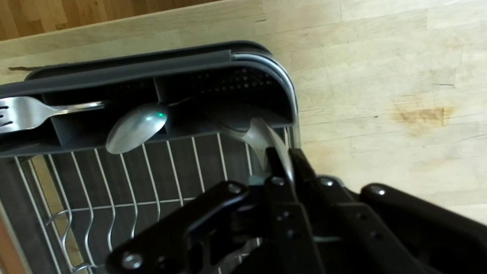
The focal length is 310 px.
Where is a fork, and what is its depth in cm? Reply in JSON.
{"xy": [9, 114], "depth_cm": 24.3}
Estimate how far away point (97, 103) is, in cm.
27.5
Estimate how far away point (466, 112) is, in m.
0.38
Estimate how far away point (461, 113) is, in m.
0.38
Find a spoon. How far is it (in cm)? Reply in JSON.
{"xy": [141, 123], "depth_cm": 23.4}
